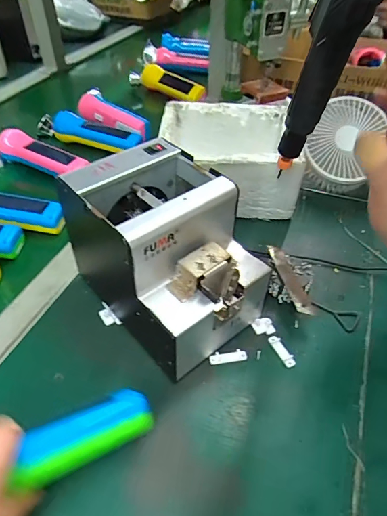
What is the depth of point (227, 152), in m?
0.52
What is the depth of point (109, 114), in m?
0.71
